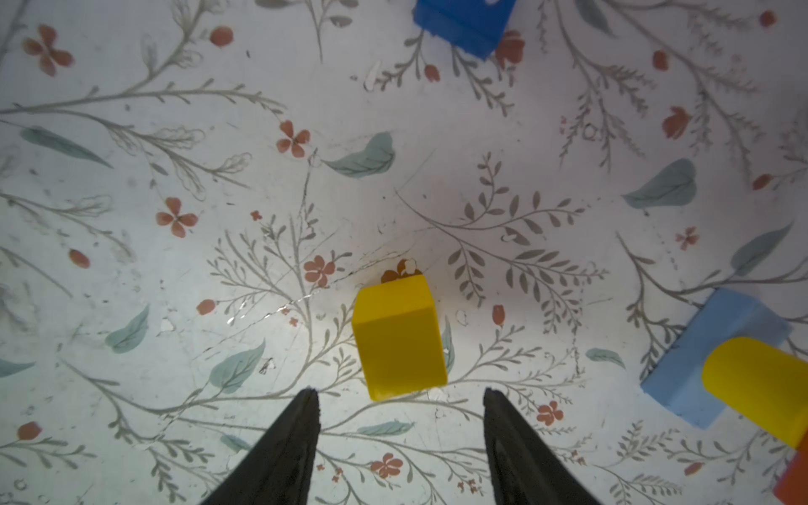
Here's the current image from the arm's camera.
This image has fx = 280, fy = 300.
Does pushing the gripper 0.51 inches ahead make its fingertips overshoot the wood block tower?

no

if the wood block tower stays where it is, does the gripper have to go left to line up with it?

no

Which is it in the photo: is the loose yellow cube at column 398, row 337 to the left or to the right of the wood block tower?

left

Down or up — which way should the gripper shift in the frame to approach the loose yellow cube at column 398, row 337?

up

